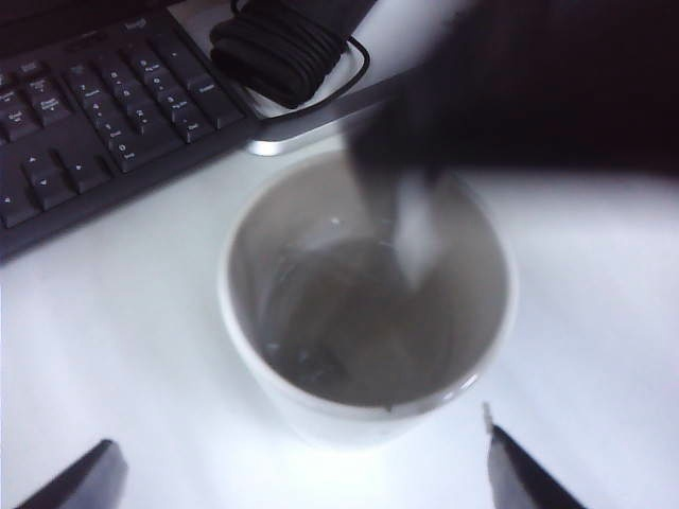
Check: the surface at (208, 345) nearer than 10 cm to camera?
No

Now find how far the surface at (208, 345) is from the surface at (259, 91).
17.1 cm

Tell me the distance from the viewpoint to the surface at (236, 333).
12.5 cm

Would you say the surface at (316, 97) lies more than 60 cm from where the camera is?
No

Estimate the distance from the camera to the surface at (135, 334).
24.8 cm

If I'm looking through this camera, how far away is the surface at (259, 91)?
31.9 cm

Distance of the surface at (155, 370) from camera < 40 cm?
Yes

How far back from the lens is the surface at (524, 258)?
28.1 cm

